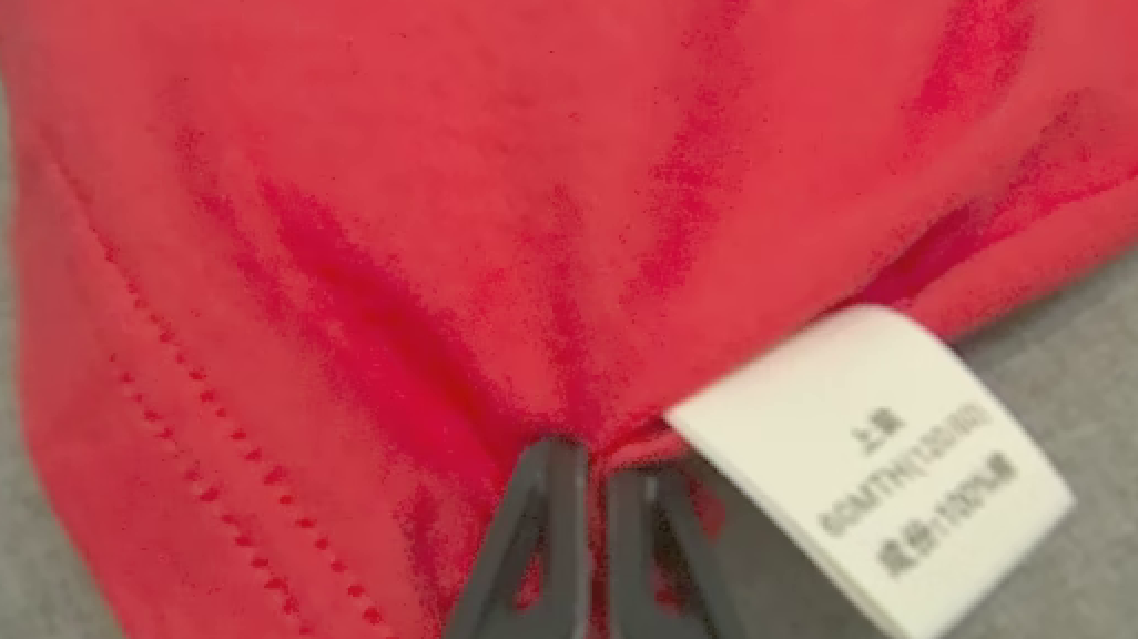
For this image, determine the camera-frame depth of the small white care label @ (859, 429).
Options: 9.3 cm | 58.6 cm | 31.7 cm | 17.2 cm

9.3 cm

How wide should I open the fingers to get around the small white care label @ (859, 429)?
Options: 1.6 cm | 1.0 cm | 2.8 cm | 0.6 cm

2.8 cm

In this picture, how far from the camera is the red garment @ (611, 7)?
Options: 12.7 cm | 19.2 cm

12.7 cm

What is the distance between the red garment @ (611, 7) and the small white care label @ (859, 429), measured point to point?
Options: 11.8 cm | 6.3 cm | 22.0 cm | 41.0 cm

6.3 cm

